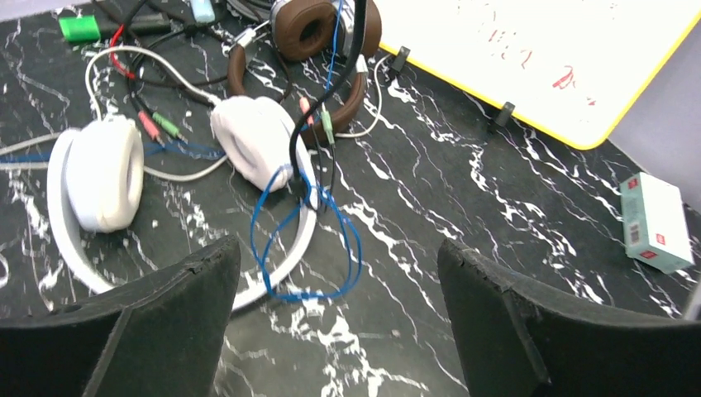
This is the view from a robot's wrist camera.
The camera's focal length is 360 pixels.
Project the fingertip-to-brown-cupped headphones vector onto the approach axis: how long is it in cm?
32.4
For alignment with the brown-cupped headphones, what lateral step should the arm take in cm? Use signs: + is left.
+4.3
